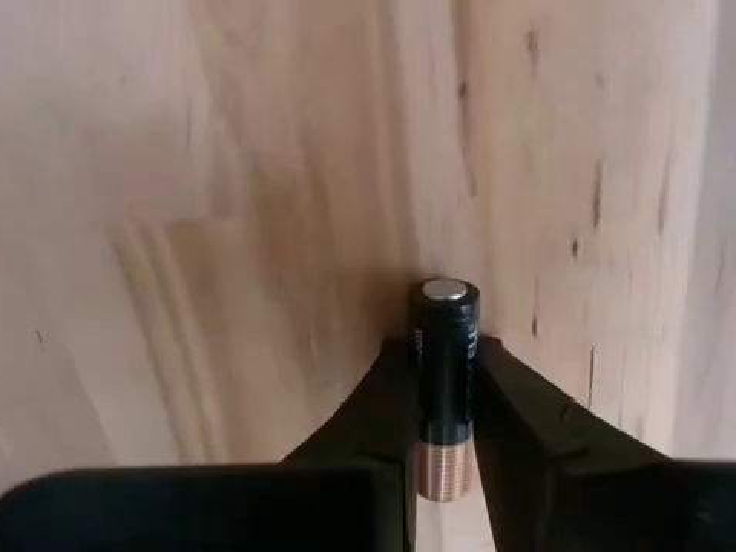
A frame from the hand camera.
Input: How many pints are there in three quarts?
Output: There are six pints in three quarts.
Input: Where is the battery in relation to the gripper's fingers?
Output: The battery is between the two dark gripper fingers.
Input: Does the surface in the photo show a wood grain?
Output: Yes, it does
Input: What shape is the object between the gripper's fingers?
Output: A cylinder
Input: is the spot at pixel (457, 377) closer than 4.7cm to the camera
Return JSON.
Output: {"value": false}
